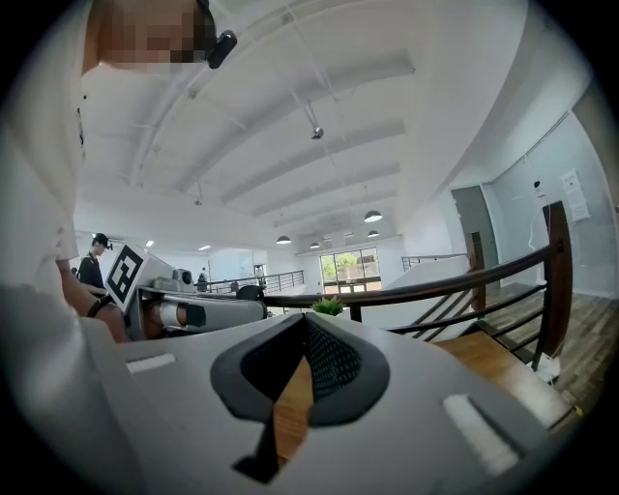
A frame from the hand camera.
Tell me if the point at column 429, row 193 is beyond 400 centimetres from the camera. No
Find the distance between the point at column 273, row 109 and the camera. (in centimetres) That's 194.6 centimetres.
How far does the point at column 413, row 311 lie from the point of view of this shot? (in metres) I'd say 1.714 metres.
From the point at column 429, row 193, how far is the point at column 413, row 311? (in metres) My estimate is 2.345 metres.
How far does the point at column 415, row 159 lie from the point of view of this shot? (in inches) 99.9 inches or so.
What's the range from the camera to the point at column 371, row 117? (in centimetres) 226.3 centimetres.
